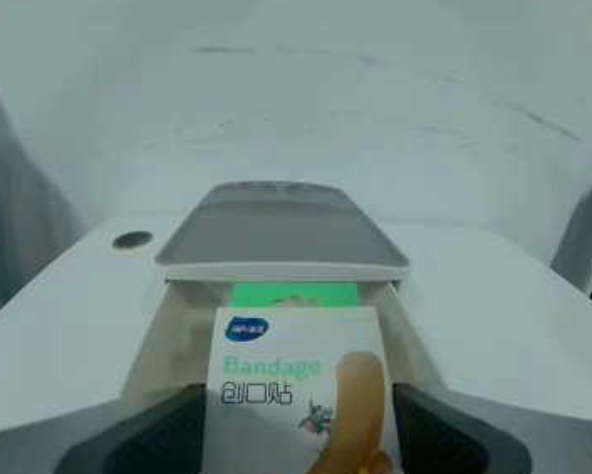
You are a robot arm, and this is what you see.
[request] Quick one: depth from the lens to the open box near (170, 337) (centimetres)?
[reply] 15.6 cm
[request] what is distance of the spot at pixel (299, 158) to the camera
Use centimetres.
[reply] 47.8 cm
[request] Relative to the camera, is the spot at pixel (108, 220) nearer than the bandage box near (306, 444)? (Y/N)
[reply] N
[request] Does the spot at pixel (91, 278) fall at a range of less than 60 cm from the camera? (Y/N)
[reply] Y
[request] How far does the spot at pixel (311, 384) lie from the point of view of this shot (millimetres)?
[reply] 82 mm
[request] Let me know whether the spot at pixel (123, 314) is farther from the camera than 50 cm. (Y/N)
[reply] N
